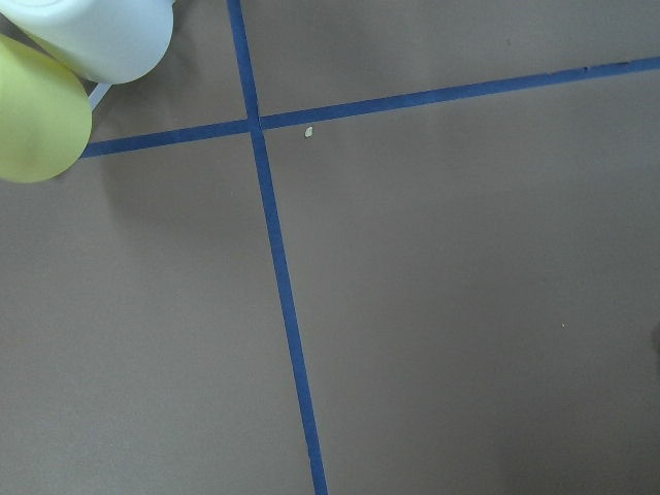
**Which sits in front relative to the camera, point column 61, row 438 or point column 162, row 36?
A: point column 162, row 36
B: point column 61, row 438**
A: point column 162, row 36

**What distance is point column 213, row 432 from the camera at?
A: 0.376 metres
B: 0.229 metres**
A: 0.376 metres

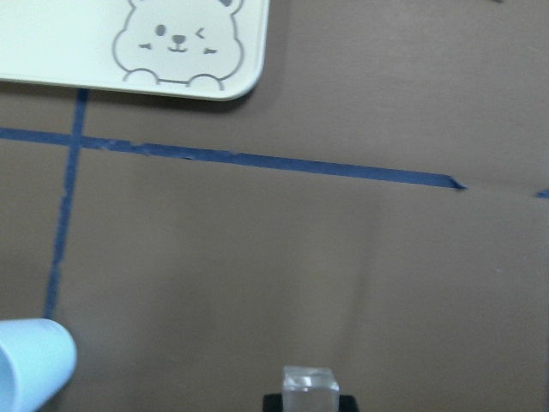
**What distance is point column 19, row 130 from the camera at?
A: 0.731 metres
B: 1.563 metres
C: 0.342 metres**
C: 0.342 metres

